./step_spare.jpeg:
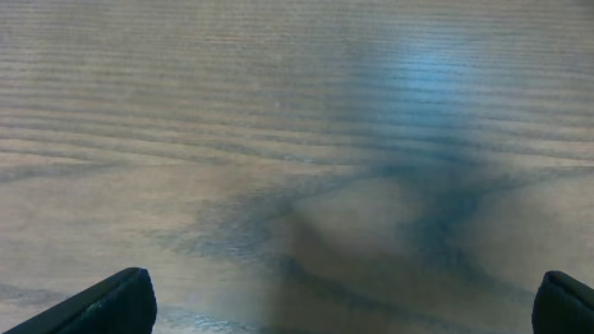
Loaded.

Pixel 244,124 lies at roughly 0.222 m from the camera.
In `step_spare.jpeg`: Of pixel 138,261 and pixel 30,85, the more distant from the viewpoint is pixel 30,85.
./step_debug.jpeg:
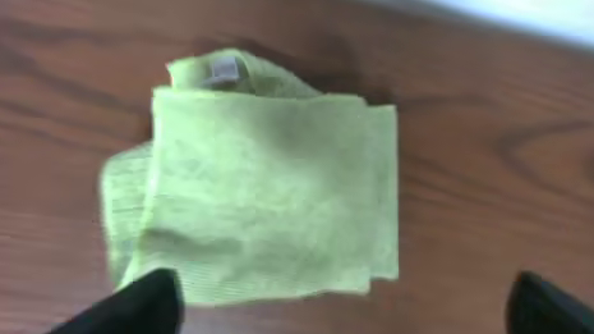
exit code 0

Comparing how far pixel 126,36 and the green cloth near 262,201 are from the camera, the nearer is the green cloth near 262,201.
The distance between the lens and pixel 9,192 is 0.300 m.
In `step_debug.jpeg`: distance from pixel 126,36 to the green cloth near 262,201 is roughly 0.165 m
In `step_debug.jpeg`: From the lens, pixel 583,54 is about 0.349 m away.
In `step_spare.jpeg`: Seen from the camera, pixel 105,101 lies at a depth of 0.237 m.
